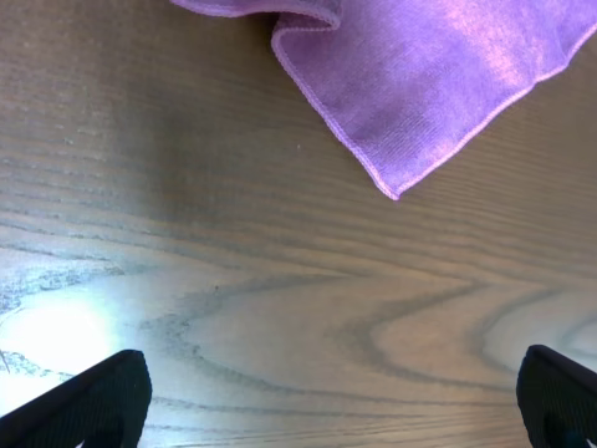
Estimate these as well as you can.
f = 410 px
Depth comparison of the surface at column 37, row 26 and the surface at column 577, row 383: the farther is the surface at column 37, row 26.
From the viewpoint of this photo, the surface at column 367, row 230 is 24.6 centimetres away.
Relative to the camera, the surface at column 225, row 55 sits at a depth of 20.9 centimetres.
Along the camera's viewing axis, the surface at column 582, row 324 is 32.0 centimetres out.
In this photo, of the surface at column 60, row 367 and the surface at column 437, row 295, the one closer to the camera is the surface at column 60, row 367.
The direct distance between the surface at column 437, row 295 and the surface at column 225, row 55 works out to 19.7 centimetres.
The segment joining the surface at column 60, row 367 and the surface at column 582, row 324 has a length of 37.3 centimetres.
